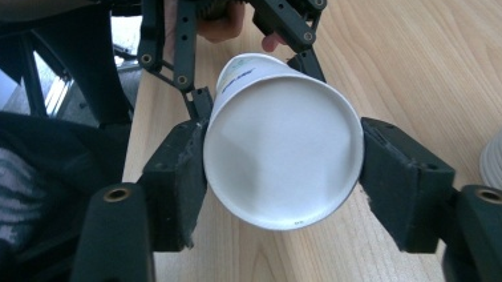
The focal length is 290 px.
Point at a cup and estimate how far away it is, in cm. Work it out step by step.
Pixel: (283, 146)
Endpoints: (212, 115), (354, 187)
Size in the image = √((354 − 212)² + (187 − 115)²) = 159 px
True size ≈ 5.0 cm
Depth = focal length × true size ÷ size in the image = 290 × 5.0 ÷ 159 = 9.1 cm
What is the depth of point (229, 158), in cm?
9.0
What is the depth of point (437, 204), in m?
0.071
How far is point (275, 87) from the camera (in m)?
0.087
